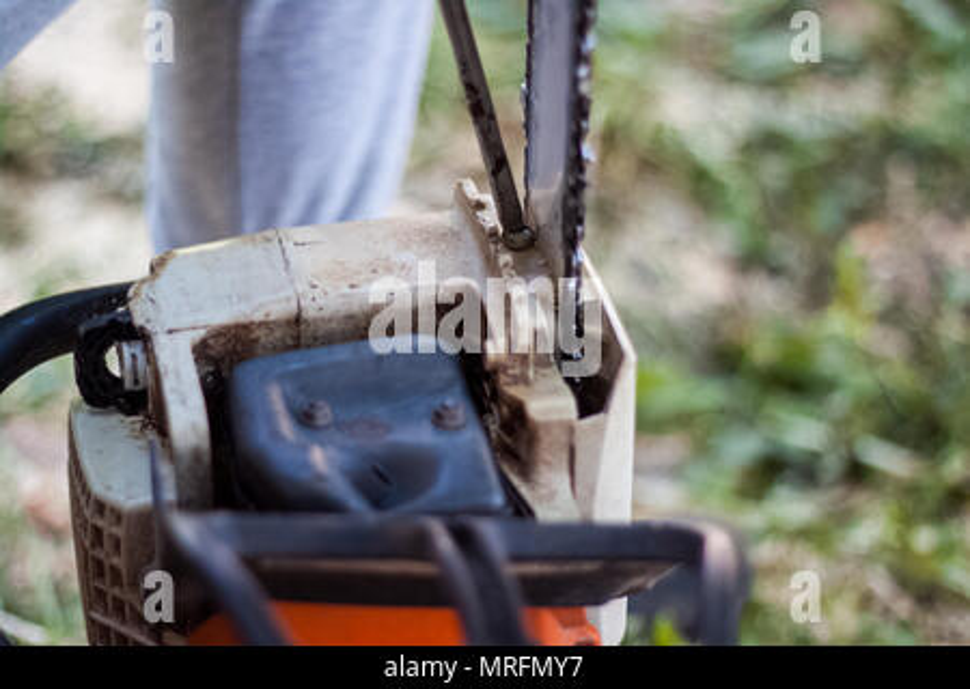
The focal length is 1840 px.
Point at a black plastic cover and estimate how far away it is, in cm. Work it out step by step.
Pixel: (361, 433)
Edges: (231, 414), (490, 453)
Span in the image = sqrt((490 - 231)^2 + (453 - 414)^2) = 262 px
True span: about 9.1 cm
Distance from the camera = focal length * true span / span in the image = 1840 * 9.1 / 262 = 63.9 cm
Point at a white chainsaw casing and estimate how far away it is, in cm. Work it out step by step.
Pixel: (343, 306)
Edges: (132, 315), (632, 392)
Span in the image = sqrt((632 - 132)^2 + (392 - 315)^2) = 506 px
True span: about 18.9 cm
Distance from the camera = focal length * true span / span in the image = 1840 * 18.9 / 506 = 68.7 cm
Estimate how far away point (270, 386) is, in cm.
65.5
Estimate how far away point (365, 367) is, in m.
0.664
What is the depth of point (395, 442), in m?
0.641
